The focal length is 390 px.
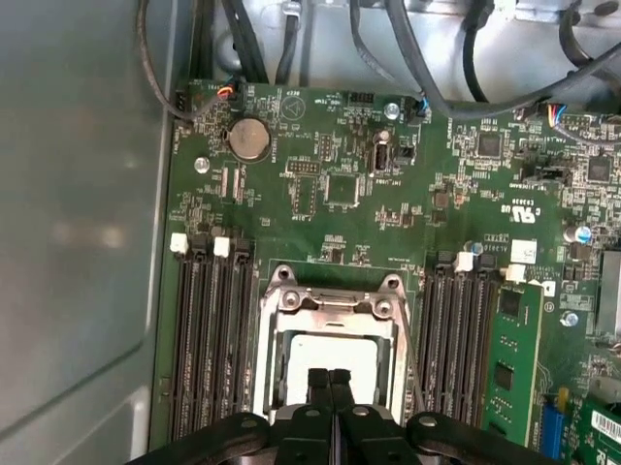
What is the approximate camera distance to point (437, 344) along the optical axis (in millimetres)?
195

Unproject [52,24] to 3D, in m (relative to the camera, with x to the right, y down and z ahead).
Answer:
(-0.072, -0.060, 0.108)

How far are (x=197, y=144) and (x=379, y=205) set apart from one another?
9.9cm

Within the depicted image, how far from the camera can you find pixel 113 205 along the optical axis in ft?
0.49

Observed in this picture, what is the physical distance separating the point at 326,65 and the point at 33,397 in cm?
19.6

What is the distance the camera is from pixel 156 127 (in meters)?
0.18

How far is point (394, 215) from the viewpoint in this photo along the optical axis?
0.20 metres

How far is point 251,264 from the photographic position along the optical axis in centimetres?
19.6

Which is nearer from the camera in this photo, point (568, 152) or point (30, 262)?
point (30, 262)

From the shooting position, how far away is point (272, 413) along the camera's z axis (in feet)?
0.63

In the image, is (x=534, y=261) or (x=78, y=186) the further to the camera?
(x=534, y=261)

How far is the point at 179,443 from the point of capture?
93 millimetres

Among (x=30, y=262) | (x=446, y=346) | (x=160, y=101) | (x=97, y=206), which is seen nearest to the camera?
(x=30, y=262)

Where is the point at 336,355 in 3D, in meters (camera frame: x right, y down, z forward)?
(0.014, 0.058, 0.189)

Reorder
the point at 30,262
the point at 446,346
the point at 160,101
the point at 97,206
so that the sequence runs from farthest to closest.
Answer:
the point at 446,346 > the point at 160,101 > the point at 97,206 > the point at 30,262

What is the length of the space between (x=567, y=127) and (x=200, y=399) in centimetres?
23.5

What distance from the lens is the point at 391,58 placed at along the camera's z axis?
211 millimetres

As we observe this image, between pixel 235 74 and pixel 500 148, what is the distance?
0.15 m

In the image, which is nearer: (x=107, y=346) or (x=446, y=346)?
(x=107, y=346)

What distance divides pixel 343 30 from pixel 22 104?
0.546 feet

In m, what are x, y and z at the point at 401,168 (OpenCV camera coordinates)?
(0.048, -0.035, 0.197)

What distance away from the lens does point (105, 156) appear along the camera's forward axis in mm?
141

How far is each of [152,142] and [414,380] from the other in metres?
0.17
